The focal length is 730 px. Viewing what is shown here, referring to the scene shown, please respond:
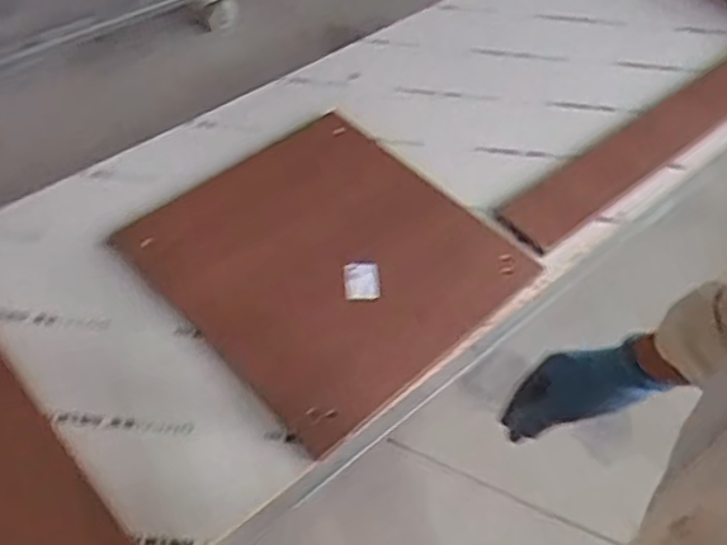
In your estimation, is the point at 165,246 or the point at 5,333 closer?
the point at 5,333

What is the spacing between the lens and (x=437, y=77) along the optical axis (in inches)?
57.11

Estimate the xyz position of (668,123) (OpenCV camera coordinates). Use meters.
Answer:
(0.572, -0.280, 1.405)

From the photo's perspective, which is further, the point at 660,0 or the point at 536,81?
the point at 660,0

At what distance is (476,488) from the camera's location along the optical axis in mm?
1433

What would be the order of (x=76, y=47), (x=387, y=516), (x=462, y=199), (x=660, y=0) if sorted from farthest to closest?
1. (x=76, y=47)
2. (x=660, y=0)
3. (x=387, y=516)
4. (x=462, y=199)

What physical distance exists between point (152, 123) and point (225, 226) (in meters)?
1.573

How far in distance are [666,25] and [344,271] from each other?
1.044 metres

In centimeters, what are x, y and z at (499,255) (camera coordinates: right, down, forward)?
(21.0, -2.7, 114.6)

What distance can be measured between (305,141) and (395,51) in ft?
1.091

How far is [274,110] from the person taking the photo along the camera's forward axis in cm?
133.9

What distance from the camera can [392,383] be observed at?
3.173ft

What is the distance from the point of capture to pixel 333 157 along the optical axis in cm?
124.7

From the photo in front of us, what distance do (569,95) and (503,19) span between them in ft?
0.777

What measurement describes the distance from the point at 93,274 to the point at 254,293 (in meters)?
0.244

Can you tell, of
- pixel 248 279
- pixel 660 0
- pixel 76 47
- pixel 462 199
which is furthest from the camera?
pixel 76 47

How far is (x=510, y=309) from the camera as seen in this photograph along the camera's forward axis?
43.28 inches

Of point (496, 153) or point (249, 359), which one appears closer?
point (249, 359)

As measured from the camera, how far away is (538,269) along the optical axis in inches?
44.57

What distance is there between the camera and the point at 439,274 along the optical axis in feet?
3.650

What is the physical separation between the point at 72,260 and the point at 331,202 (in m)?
0.412

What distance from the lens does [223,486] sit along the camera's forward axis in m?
0.869

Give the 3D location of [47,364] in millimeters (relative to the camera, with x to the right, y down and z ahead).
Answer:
(-413, 120, 938)
